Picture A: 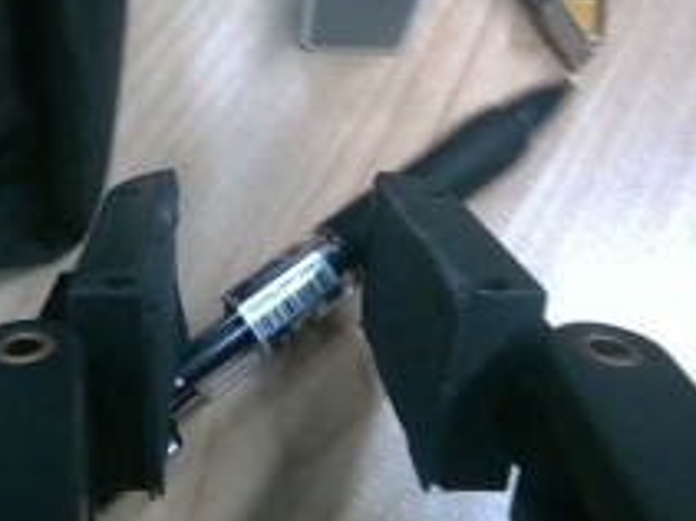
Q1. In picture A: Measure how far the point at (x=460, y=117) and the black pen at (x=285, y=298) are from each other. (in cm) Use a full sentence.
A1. Measured point to point, the point at (x=460, y=117) and the black pen at (x=285, y=298) are 5.7 centimetres apart.

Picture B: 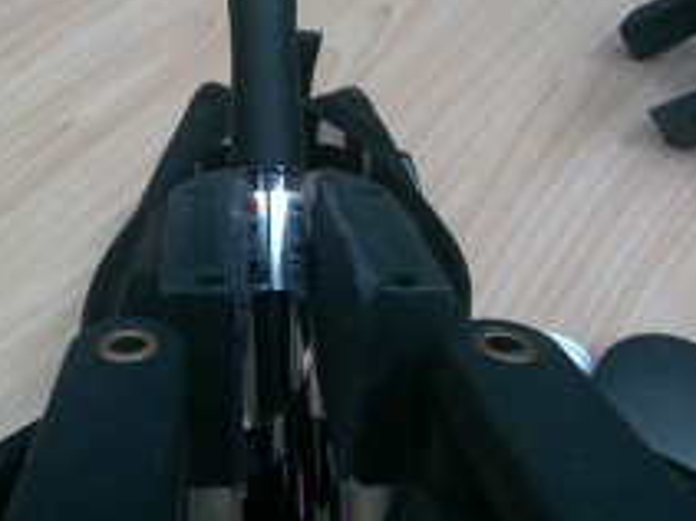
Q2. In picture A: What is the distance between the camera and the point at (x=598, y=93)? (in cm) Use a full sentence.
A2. In camera coordinates, the point at (x=598, y=93) has a depth of 14.3 centimetres.

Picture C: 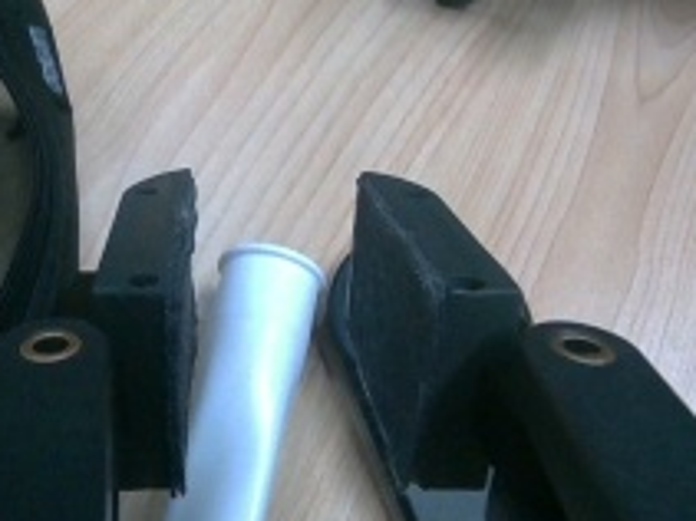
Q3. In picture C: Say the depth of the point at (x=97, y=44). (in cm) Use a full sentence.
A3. The distance between the lens and the point at (x=97, y=44) is 22.7 centimetres.

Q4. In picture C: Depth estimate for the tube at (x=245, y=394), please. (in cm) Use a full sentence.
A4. Along the camera's viewing axis, the tube at (x=245, y=394) is 15.3 centimetres out.

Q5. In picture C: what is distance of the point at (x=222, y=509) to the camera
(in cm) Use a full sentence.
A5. The range from the camera to the point at (x=222, y=509) is 14.2 centimetres.

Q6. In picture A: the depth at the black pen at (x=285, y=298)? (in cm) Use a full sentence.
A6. From where the picture was taken, the black pen at (x=285, y=298) is about 9.8 centimetres away.

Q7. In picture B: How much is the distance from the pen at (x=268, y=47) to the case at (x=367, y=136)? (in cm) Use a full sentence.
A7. The actual distance between the pen at (x=268, y=47) and the case at (x=367, y=136) is close to 9.2 centimetres.

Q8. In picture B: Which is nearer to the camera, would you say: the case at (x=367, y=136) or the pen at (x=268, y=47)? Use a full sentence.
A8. Comparing the case at (x=367, y=136) with the pen at (x=268, y=47), the nearer to the camera is the pen.

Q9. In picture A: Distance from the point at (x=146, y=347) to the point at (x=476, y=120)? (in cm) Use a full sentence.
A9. The vector from the point at (x=476, y=120) to the point at (x=146, y=347) has a length of 8.4 centimetres.

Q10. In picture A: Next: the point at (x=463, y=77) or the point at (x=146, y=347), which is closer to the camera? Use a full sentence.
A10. Of the point at (x=463, y=77) and the point at (x=146, y=347), the camera is closer to the point at (x=146, y=347).

